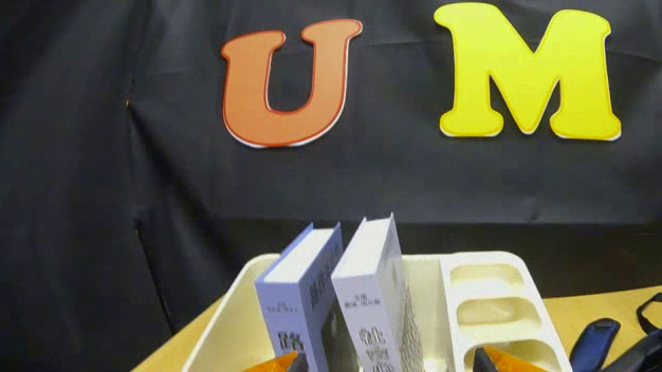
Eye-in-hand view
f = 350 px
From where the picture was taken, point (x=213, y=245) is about 72.2 centimeters away.
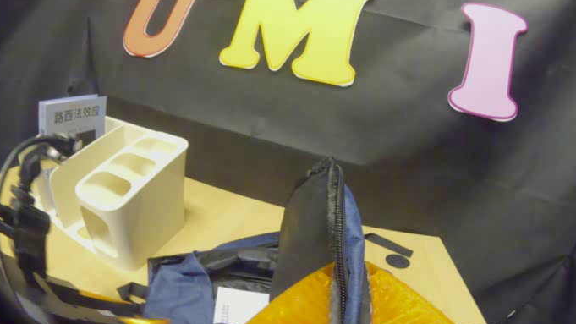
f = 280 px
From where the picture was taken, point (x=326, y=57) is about 58.6 centimeters away.
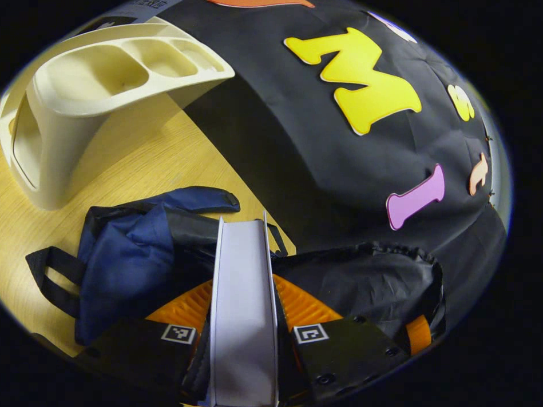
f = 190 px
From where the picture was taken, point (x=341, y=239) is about 59.9 centimeters away.
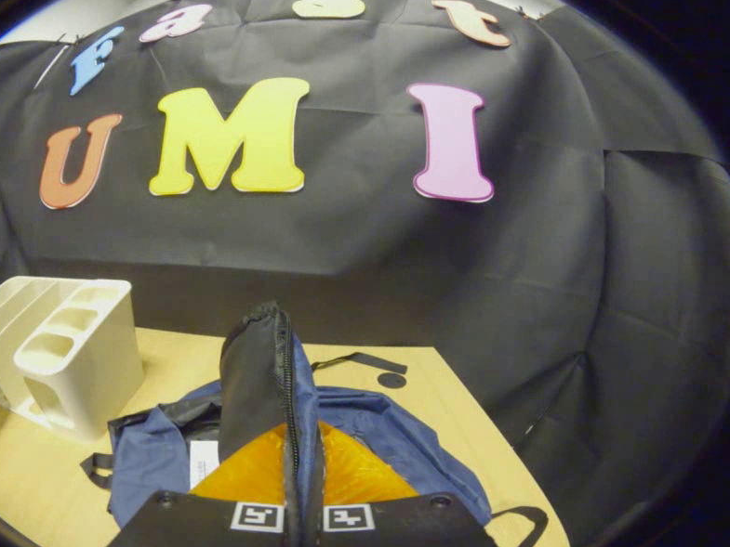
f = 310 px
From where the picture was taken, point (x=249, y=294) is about 60.2 centimeters away.
